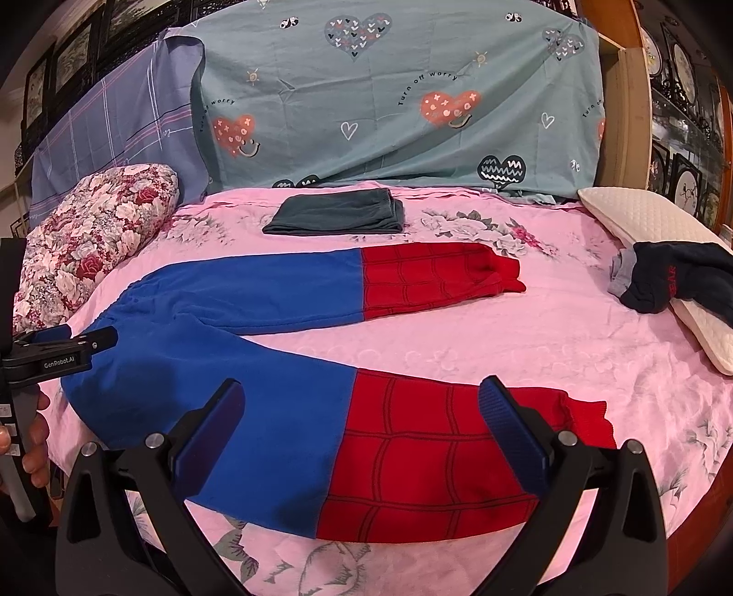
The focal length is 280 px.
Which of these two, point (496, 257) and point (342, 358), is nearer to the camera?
point (342, 358)

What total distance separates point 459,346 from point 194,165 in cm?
84.7

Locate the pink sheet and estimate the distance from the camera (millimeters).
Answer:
[458,353], 266 millimeters

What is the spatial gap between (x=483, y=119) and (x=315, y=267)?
0.60 meters

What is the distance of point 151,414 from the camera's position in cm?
19.7

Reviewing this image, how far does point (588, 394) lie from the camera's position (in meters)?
0.20

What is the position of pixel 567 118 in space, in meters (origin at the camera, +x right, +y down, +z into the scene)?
(0.589, -0.520, 0.522)

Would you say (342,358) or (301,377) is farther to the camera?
(342,358)

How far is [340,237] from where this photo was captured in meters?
0.50

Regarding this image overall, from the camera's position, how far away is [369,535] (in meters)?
0.12

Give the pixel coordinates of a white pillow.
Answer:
(657, 217)

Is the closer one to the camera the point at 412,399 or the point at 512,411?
the point at 512,411

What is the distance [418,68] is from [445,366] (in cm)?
69.7

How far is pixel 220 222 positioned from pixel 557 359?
28.20 inches

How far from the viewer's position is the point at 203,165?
2.192 feet

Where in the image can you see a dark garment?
[674,280]

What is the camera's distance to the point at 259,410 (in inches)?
8.10

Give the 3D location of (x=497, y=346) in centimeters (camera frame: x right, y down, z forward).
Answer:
(14.1, 4.9, 26.9)

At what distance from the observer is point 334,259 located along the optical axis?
417 millimetres

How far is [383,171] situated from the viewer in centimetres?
68.0
